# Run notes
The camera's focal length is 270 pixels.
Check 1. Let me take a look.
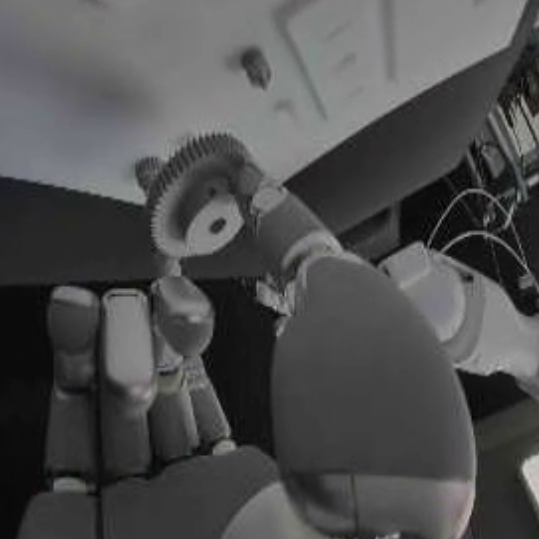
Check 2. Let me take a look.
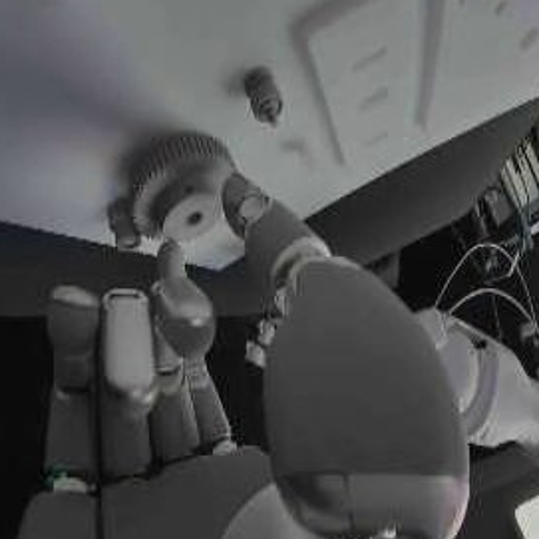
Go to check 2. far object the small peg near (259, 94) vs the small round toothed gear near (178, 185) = The small round toothed gear.
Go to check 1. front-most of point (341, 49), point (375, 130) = Point (341, 49).
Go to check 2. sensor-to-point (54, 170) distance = 0.102 metres.
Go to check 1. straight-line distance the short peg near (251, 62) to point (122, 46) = 0.072 metres.
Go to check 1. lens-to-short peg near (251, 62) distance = 0.142 metres.
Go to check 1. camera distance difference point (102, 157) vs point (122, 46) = 0.053 metres.
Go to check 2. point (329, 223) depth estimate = 0.333 metres.
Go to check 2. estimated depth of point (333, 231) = 0.364 metres.
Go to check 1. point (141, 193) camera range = 0.210 metres.
